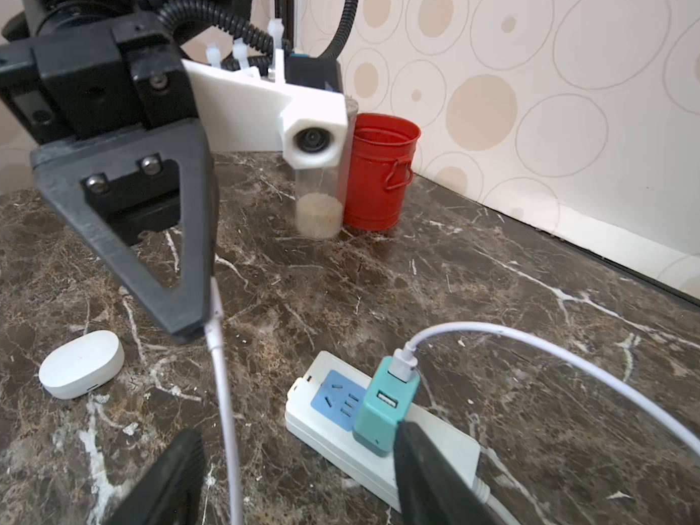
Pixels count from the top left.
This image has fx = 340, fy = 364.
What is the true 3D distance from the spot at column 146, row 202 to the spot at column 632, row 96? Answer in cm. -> ~54 centimeters
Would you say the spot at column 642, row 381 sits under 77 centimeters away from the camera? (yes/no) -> yes
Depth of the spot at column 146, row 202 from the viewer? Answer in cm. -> ~14 centimeters
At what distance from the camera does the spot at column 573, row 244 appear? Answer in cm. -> ~54 centimeters
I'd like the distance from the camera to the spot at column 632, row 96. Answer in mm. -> ~448 millimeters
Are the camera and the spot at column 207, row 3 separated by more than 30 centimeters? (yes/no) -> no
